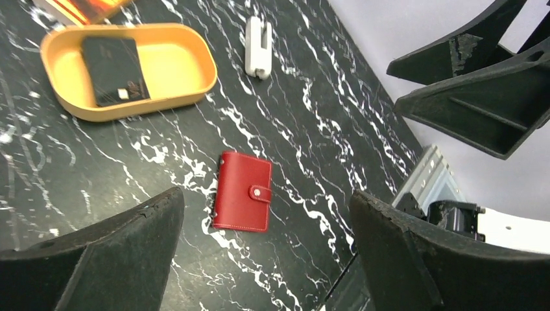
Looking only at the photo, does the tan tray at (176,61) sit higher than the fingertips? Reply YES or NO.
YES
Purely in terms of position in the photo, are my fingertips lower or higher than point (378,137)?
lower
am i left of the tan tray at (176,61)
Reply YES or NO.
NO
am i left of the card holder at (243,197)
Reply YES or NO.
NO
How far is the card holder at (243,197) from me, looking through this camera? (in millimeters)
384 millimetres
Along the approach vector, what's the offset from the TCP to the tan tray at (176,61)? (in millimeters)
280 millimetres
